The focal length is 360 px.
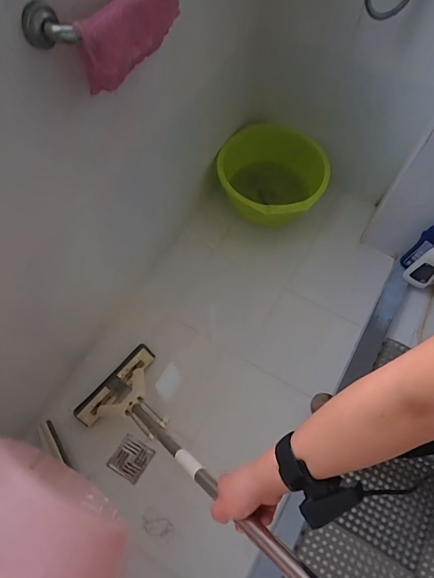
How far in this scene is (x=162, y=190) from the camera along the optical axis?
4.173ft

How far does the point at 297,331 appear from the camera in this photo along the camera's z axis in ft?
3.929

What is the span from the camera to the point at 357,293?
1.570 meters

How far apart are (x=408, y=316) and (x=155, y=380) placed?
0.952m

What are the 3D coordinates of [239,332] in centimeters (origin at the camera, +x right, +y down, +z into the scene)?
(8.4, 16.1, 131.8)

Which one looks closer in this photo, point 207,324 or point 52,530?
point 52,530

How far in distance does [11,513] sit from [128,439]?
70.2 centimetres

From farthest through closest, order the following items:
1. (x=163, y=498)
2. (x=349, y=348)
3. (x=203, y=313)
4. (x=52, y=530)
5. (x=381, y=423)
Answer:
(x=203, y=313)
(x=349, y=348)
(x=163, y=498)
(x=52, y=530)
(x=381, y=423)

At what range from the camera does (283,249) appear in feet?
4.937

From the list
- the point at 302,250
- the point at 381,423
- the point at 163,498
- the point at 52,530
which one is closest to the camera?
the point at 381,423

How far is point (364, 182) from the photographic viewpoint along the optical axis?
56.77 inches

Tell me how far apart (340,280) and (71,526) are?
52.86 inches

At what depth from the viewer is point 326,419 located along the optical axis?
356 millimetres

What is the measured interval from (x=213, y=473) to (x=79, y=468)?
39.5 cm

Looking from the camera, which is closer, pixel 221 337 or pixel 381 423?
pixel 381 423

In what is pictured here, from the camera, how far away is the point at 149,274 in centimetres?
129.4

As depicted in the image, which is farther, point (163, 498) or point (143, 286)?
point (143, 286)

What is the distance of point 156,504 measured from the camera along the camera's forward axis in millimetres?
1035

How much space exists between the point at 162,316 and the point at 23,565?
898 millimetres

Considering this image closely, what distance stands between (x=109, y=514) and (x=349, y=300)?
4.331 ft

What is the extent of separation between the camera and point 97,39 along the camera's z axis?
1.889ft

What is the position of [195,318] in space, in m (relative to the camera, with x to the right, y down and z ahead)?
(-0.079, 0.109, 1.318)

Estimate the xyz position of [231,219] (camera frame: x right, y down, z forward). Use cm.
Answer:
(6.0, -28.3, 146.6)
